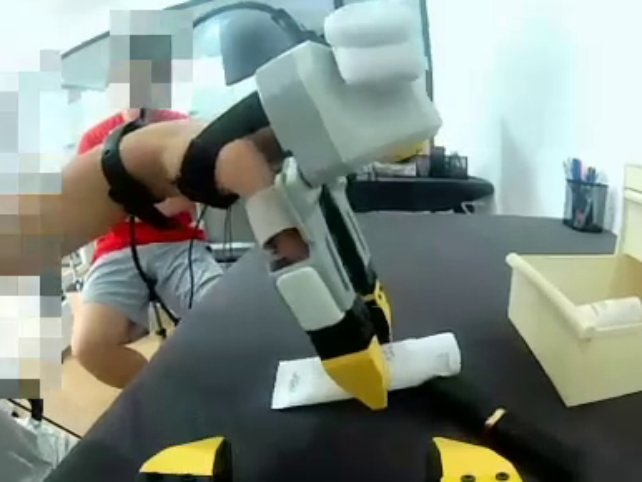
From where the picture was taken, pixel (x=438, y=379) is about 19 centimeters away.
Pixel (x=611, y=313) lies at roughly 21 centimeters from the camera.
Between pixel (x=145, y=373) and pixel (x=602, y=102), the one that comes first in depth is pixel (x=145, y=373).
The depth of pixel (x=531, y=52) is 79 centimeters.
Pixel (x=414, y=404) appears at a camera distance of 18 centimeters.
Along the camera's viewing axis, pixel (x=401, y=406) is 18 centimeters out.
